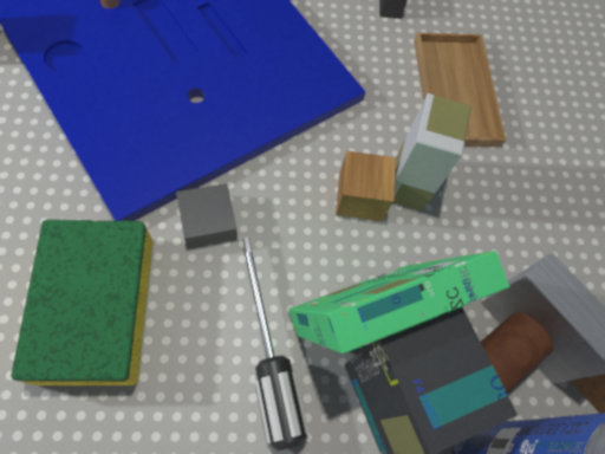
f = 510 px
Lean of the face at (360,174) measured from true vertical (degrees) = 90
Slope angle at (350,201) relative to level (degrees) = 89
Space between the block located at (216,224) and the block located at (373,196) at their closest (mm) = 66
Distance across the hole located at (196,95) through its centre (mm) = 12
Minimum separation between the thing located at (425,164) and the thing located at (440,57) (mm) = 18
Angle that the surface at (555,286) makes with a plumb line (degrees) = 90
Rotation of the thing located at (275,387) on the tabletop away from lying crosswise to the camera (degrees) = 76
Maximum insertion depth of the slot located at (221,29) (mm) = 3
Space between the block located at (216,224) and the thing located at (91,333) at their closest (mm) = 20
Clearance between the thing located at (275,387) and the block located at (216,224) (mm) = 5
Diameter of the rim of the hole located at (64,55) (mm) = 28
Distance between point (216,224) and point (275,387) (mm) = 103
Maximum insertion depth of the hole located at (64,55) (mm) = 4
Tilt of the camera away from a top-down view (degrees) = 23
